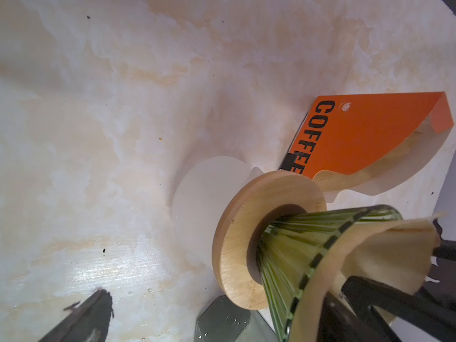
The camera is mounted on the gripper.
Please check if the fingers are aligned to the brown paper coffee filter near (x=380, y=251) within 4 centimeters. No
How much more forward travel do the fingers need to be level with the brown paper coffee filter near (x=380, y=251)? Answer in a sentence. Along the tool axis, the brown paper coffee filter near (x=380, y=251) sits beyond the tool tip by 3.3 centimeters.
